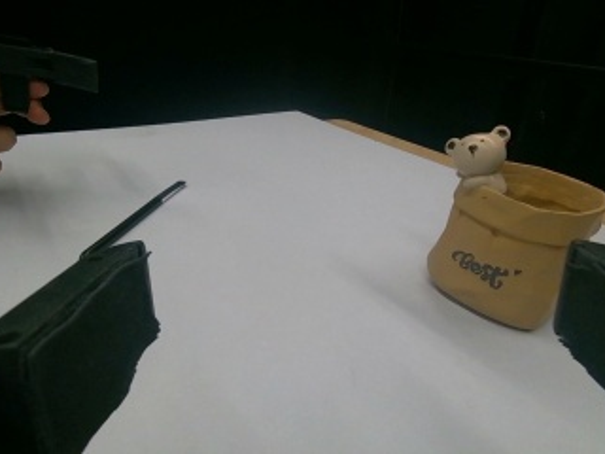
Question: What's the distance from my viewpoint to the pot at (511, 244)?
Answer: I'd estimate 21.5 cm.

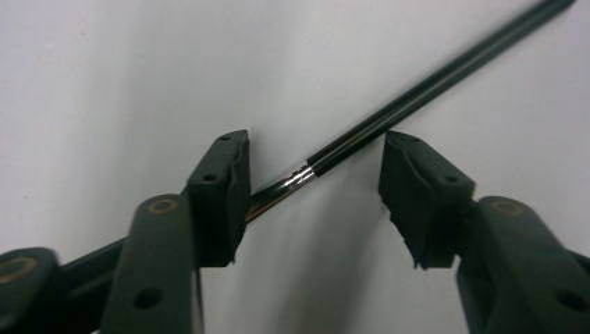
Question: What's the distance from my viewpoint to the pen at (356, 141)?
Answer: I'd estimate 10.6 cm.

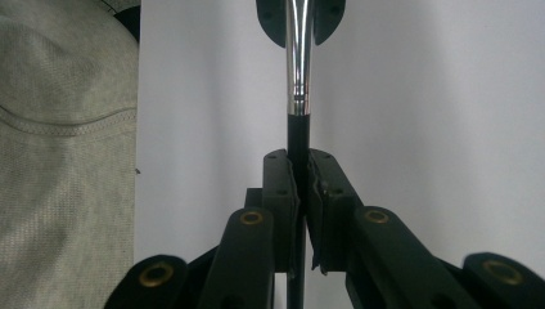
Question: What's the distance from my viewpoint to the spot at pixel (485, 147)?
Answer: I'd estimate 16.5 cm.

